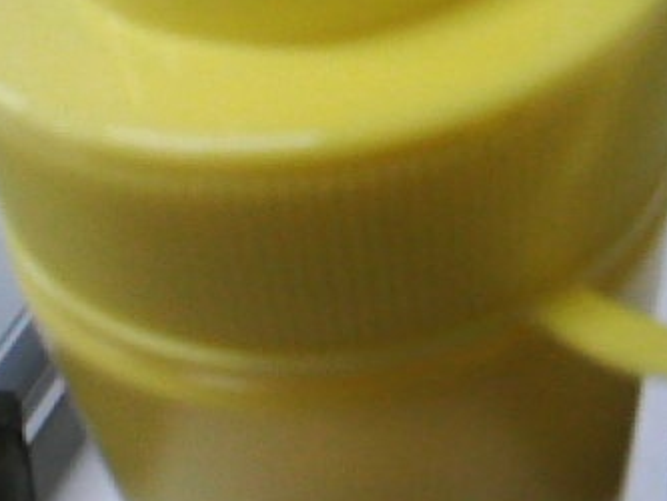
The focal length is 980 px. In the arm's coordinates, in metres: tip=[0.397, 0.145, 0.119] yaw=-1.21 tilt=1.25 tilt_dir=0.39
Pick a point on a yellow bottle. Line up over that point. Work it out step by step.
Yellow bottle: pixel (311, 21)
Where the gripper would land: (377, 463)
Gap right in the picture ≈ 0.001 m
Gap up in the picture ≈ -0.012 m (as if seen from straight overhead; perspective puts the point's pixel above the landing spot)
Picture right, in the arm's axes = (cos(yaw), sin(yaw)) = (cos(-1.21), sin(-1.21)) = (0.353, -0.936)
Picture up, in the arm's axes = (-sin(yaw), cos(yaw)) = (0.936, 0.353)
Move = gap right × picture right + gap up × picture up = 0.001 × (0.353, -0.936) + (-0.012) × (0.936, 0.353) = (-0.011, -0.005) m
Target = tip + move = (0.397, 0.145) + (-0.011, -0.005) = (0.386, 0.140) m
Distance to move = √((-0.011)² + (-0.005)²) = 0.012 m
Lined up before moving (within 0.02 m)? 0.012 < 0.02, so yes
